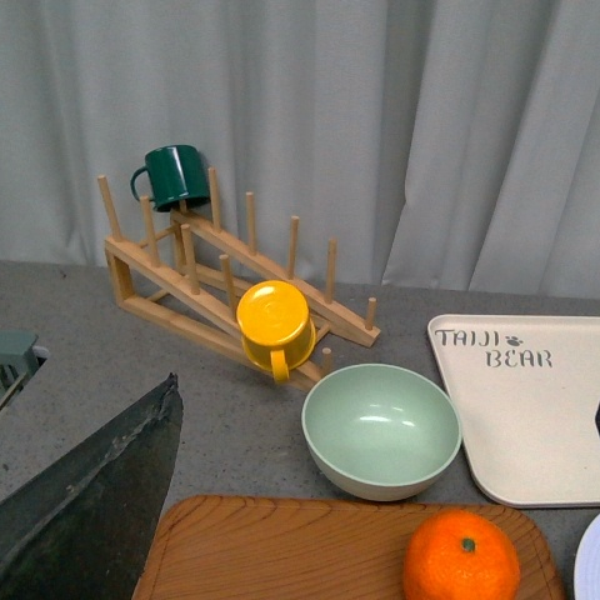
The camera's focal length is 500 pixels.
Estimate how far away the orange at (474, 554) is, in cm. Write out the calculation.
Real size ≈ 7.1 cm
Edges: (405, 554), (518, 554)
Apparent size = 518 − 405 = 113 px
Depth = focal length × real size / apparent size = 500 × 7.1 / 113 = 31.4 cm
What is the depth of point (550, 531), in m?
0.407
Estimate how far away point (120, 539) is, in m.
0.077
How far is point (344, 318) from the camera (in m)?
0.598
